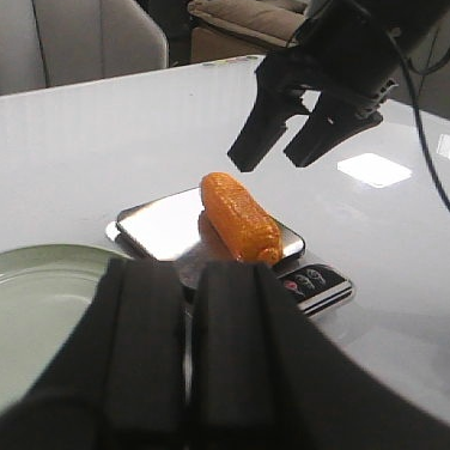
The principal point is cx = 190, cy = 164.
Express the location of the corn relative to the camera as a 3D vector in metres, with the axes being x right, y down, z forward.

[0.050, 0.058, 0.476]

